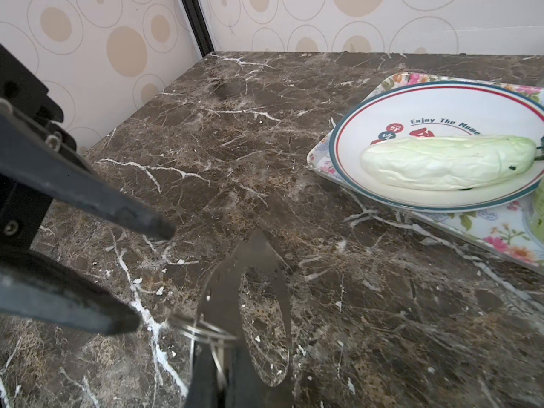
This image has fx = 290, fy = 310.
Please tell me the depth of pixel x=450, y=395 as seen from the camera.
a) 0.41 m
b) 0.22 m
b
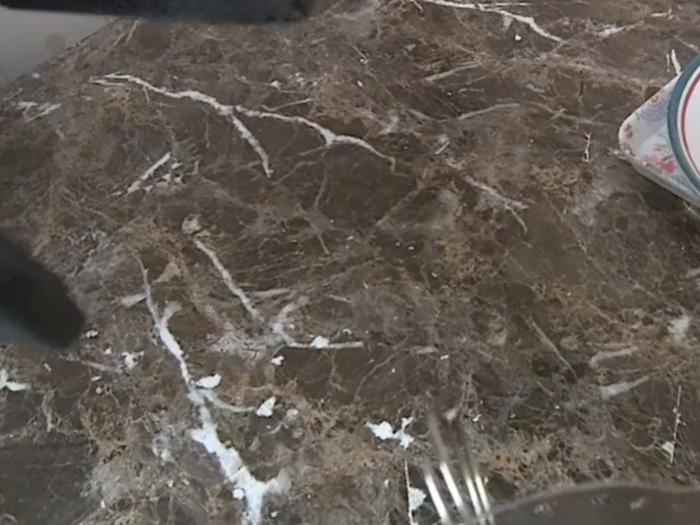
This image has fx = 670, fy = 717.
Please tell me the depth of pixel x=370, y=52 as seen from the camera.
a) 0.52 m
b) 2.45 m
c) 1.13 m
a
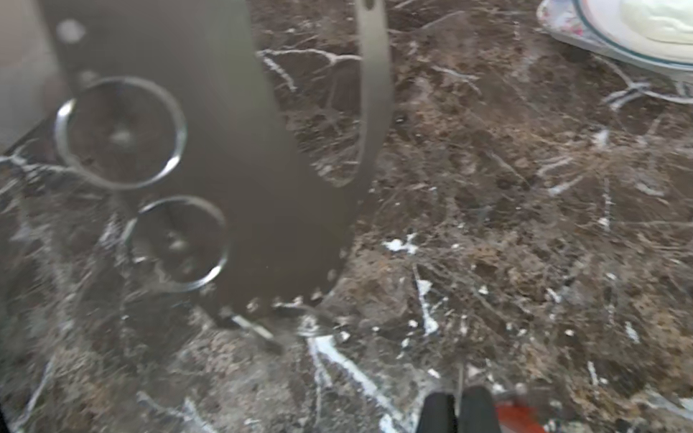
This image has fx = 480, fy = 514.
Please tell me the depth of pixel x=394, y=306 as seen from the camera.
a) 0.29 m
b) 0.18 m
a
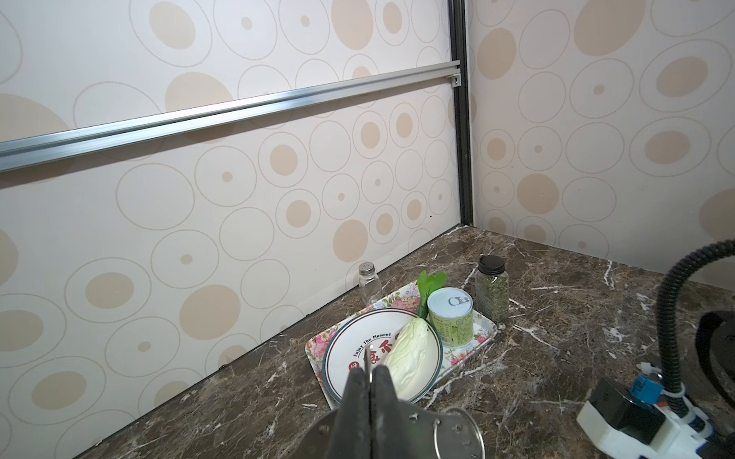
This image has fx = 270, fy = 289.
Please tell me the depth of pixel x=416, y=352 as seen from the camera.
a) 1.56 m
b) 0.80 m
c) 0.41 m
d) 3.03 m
c
